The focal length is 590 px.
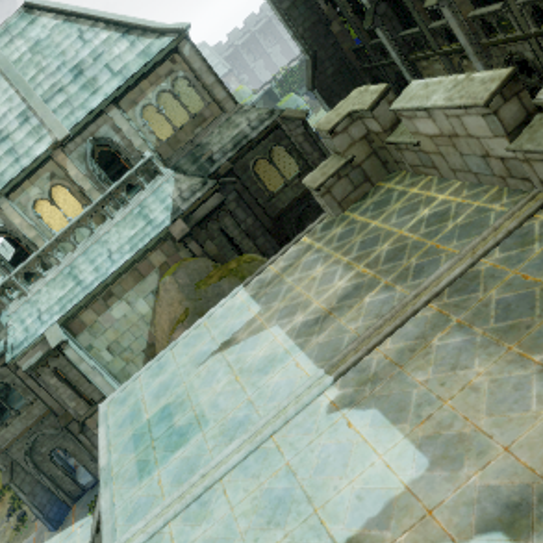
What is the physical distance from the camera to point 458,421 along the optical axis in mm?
6964

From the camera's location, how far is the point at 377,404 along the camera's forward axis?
7.96 metres

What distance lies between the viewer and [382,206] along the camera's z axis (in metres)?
12.5

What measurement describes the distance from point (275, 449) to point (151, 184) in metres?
18.8

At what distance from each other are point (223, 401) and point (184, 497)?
1.93 metres

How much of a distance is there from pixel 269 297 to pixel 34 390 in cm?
1901

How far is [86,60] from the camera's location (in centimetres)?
2654

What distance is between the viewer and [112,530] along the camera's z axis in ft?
30.2

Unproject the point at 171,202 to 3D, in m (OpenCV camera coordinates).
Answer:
(-4.39, -2.93, 24.95)

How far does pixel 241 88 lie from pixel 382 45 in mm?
37721

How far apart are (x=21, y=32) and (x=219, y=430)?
83.0 feet

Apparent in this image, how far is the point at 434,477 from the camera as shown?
6564 millimetres

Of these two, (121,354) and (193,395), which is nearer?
(193,395)

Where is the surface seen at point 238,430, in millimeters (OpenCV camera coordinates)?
(-578, 2507, 9360)

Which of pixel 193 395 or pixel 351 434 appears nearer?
pixel 351 434

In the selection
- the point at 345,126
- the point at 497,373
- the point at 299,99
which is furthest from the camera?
the point at 299,99

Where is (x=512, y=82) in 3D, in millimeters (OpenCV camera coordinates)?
(3321, -2676, 8926)

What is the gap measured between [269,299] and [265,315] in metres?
0.58

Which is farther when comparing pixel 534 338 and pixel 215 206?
pixel 215 206

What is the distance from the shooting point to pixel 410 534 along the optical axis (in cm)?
618

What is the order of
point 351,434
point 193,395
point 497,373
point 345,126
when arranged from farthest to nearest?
point 345,126
point 193,395
point 351,434
point 497,373

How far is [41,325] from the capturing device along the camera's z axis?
24.2m

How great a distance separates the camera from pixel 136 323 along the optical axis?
25599 millimetres
